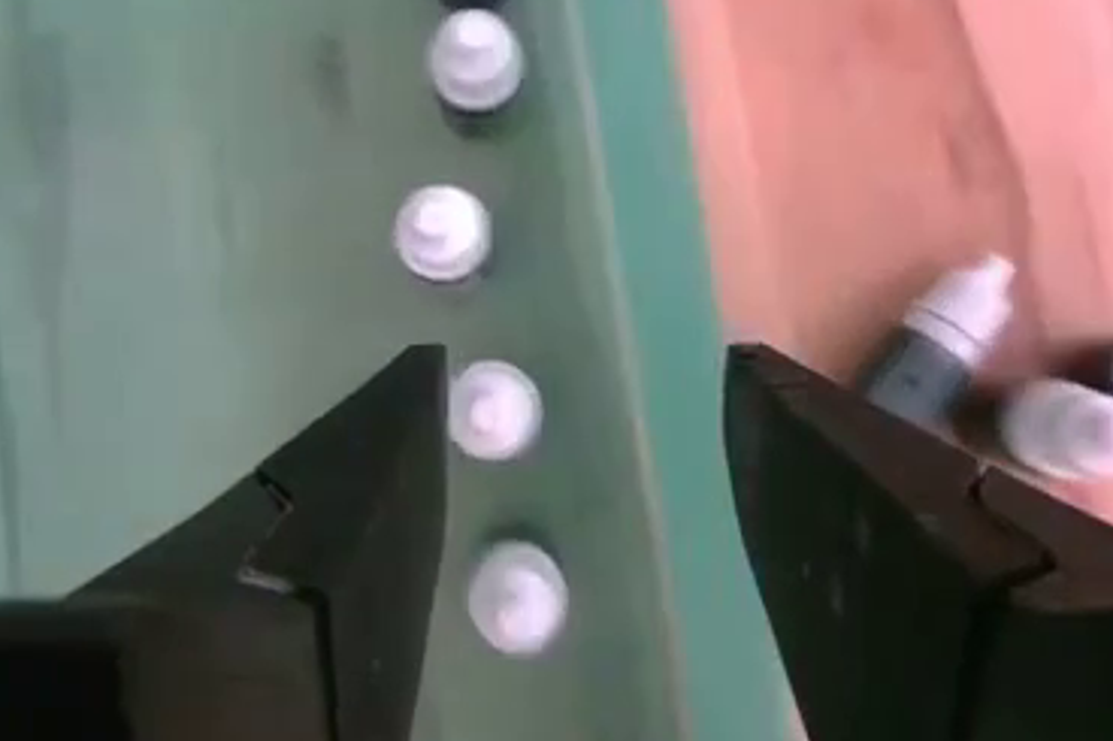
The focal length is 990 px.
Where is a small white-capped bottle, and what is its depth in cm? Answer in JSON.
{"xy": [1078, 437], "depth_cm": 17.5}
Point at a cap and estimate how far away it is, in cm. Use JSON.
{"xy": [473, 43], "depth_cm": 18.5}
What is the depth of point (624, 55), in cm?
22.6
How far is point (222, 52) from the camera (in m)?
0.227
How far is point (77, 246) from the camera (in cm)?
22.1
